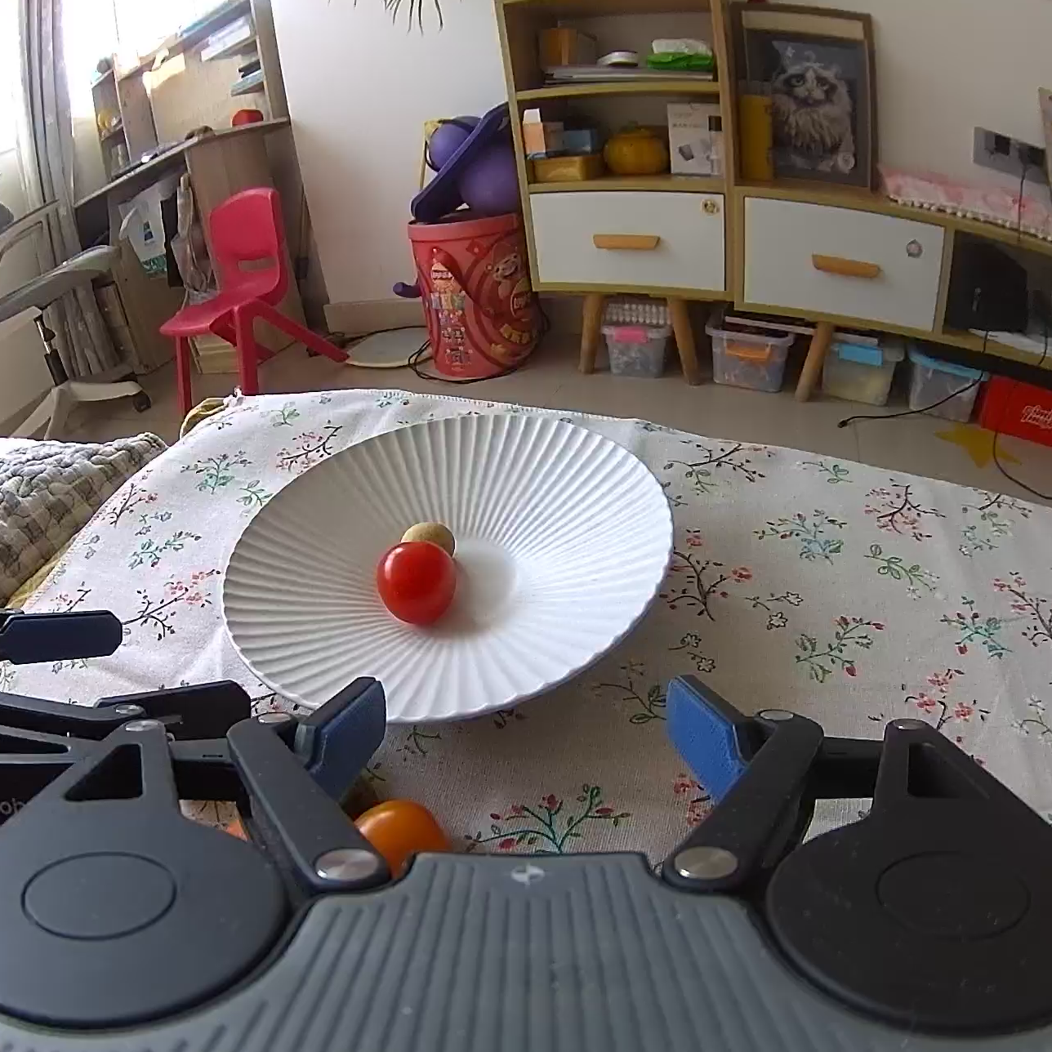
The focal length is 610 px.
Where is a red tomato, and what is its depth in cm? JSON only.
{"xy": [414, 574], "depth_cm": 26.3}
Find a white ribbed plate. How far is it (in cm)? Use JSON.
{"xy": [559, 523], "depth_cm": 30.2}
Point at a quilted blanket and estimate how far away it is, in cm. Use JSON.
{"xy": [854, 596], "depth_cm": 27.1}
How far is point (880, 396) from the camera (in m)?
1.008
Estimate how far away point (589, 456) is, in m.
0.314
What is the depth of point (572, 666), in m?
0.204
